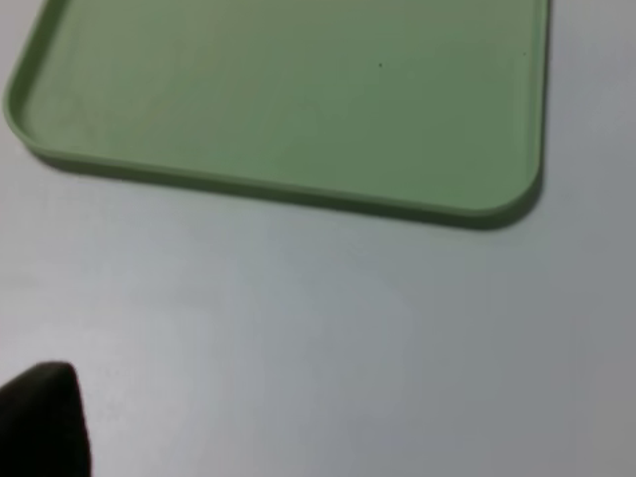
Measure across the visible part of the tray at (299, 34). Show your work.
Physical size ≈ 27.4 cm
Edge pixels: (33, 33), (546, 59)
Size in pixels = √((546 − 33)² + (59 − 33)²) = 514 px
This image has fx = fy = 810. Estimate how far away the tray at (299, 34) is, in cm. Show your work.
Depth = focal length × physical size / size in pixels = 810 × 27.4 / 514 = 43.2 cm
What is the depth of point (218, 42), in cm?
44.4
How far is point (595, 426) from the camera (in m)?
0.35
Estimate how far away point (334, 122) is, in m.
0.42
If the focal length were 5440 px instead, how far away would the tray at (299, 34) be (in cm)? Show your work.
Depth = focal length × physical size / size in pixels = 5440 × 27.4 / 514 = 290.0 cm
